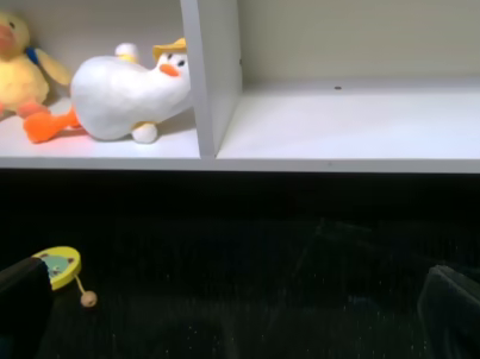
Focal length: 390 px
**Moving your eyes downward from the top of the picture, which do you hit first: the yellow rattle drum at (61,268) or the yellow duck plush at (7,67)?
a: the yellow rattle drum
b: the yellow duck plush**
b

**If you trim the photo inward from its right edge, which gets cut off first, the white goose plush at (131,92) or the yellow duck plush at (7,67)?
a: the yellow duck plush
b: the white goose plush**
b

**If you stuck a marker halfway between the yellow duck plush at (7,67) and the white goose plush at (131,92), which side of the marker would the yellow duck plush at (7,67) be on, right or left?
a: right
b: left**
b

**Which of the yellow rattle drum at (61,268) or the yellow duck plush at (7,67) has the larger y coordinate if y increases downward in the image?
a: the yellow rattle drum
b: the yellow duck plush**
a

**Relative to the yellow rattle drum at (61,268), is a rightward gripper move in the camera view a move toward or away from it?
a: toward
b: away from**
b

